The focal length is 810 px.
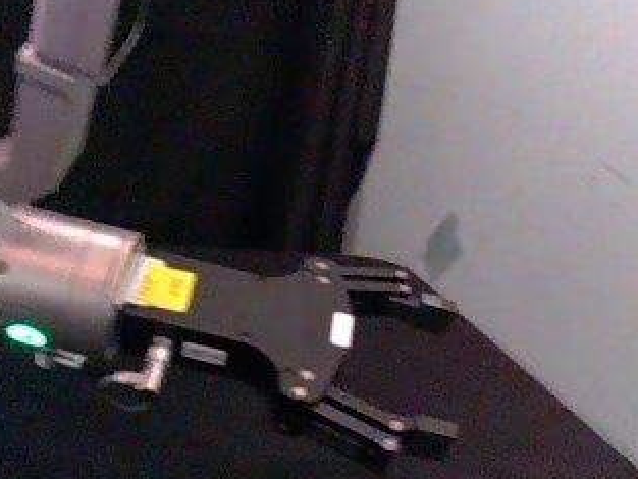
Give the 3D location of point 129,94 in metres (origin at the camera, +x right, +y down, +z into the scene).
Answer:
(-0.208, -0.159, 0.927)

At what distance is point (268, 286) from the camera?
36.0 cm

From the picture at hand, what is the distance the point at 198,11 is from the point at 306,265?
0.616m

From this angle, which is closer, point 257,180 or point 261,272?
point 261,272

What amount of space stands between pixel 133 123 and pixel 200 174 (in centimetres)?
9.7

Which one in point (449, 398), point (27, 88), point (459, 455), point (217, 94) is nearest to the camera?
point (27, 88)

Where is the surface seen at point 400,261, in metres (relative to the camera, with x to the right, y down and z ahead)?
(0.092, 0.026, 0.901)

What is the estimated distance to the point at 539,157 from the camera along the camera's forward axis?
67.8 cm

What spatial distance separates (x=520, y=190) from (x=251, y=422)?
12.99 inches

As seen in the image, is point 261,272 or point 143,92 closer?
point 261,272

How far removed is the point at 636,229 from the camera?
0.564 m

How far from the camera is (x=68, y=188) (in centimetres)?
93.8

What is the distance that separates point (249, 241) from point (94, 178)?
0.202 meters

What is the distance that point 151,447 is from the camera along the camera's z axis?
472mm

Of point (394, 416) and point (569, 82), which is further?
point (569, 82)

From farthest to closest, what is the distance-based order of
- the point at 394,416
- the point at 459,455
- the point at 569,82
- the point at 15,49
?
1. the point at 15,49
2. the point at 569,82
3. the point at 459,455
4. the point at 394,416

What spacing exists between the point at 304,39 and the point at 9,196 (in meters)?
0.693

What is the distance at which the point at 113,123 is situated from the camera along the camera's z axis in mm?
931

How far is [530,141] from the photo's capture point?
68.9cm

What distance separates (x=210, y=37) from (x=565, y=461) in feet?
2.045

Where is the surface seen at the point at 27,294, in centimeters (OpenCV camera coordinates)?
(-11.5, 2.3, 32.7)

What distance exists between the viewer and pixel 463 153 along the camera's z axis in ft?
2.598

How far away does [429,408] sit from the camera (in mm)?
577
